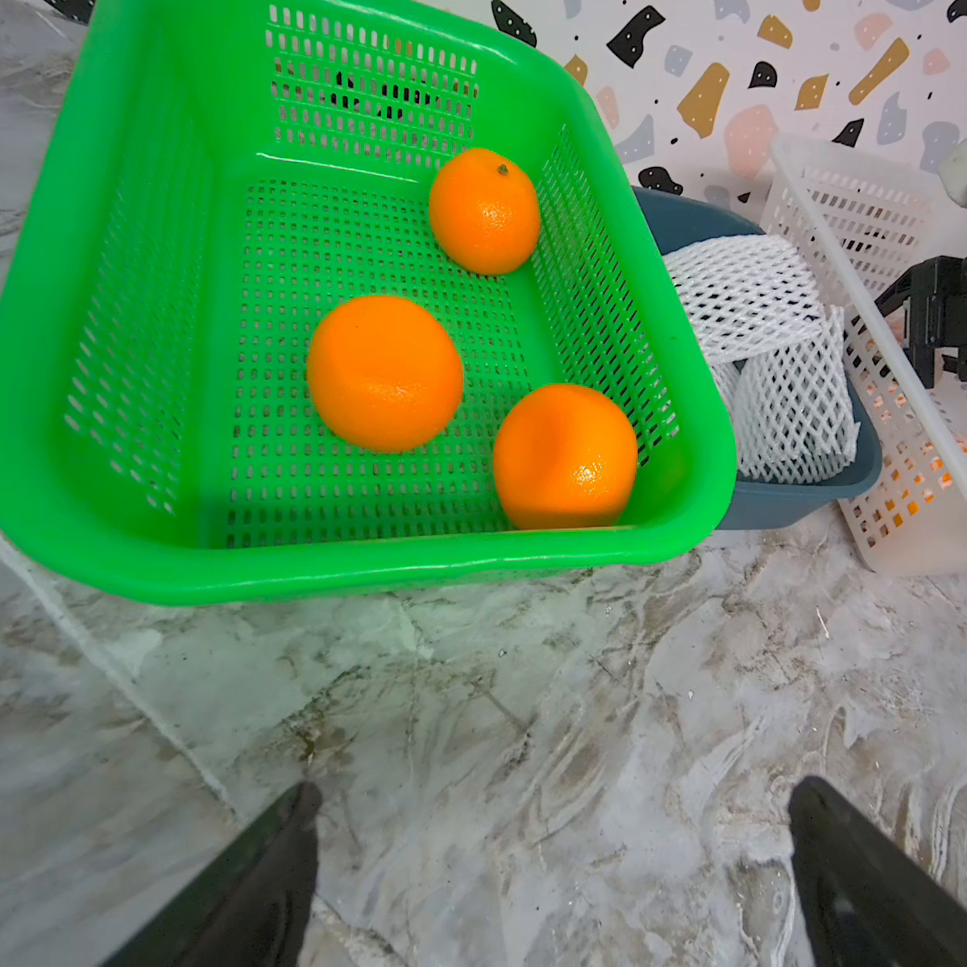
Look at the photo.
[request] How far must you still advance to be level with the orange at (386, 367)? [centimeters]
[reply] 18.5 cm
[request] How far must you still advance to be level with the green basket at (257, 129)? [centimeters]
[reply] 35.1 cm
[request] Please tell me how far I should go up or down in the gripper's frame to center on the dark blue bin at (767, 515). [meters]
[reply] Down: 0.055 m
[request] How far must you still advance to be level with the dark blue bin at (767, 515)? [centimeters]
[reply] 20.5 cm
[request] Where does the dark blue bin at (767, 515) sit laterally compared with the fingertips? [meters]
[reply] Right: 0.121 m
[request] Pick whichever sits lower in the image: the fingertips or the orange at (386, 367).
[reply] The fingertips
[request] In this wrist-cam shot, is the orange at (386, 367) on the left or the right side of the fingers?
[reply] Left
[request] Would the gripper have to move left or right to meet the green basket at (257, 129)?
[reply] Left
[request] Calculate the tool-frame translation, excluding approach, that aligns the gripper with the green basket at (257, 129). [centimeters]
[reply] Left: 18.9 cm, up: 13.1 cm
